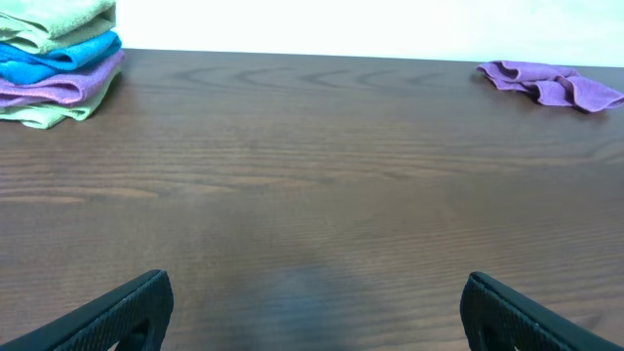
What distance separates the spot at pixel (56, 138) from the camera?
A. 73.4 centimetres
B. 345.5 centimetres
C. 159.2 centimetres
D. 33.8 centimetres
D
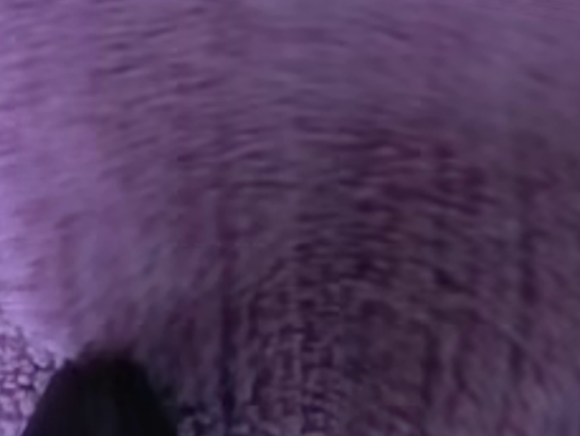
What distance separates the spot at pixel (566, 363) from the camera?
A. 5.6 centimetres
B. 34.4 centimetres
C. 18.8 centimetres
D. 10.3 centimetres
D
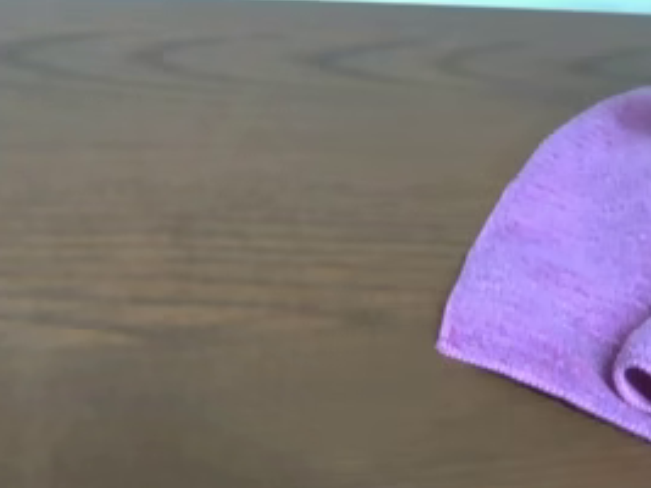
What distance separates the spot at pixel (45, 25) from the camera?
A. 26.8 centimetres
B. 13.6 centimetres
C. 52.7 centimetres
C
